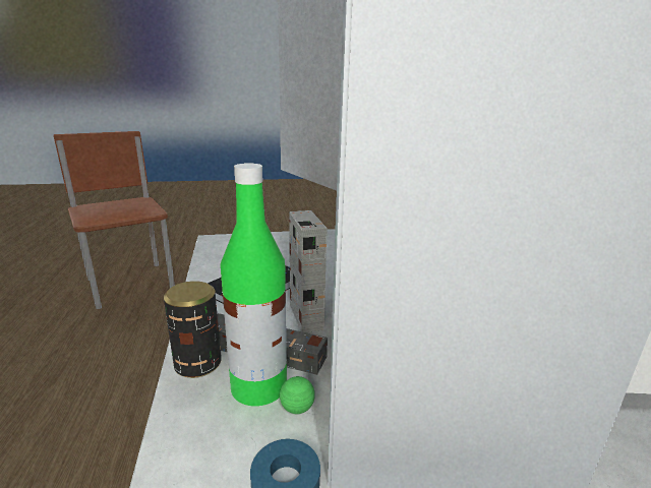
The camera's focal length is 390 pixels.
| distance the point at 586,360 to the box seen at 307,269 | 37.8 cm |
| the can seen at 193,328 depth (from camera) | 51.7 cm |
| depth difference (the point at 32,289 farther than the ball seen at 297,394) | 177.8 cm |
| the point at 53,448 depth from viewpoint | 129.4 cm |
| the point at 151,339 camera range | 185.1 cm |
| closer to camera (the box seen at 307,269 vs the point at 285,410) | the point at 285,410 |
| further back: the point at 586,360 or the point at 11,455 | the point at 11,455 |
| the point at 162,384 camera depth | 53.7 cm |
